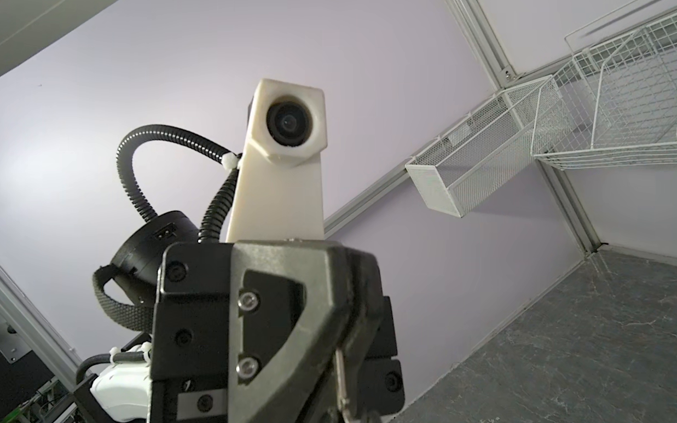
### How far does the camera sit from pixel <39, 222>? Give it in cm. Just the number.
69.3

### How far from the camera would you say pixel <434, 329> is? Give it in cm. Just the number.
79.5

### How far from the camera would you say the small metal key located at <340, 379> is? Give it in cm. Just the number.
9.4

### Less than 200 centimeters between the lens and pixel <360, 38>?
yes

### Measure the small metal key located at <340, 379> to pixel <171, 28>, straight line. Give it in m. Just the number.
0.780

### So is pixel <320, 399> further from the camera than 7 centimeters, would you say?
yes

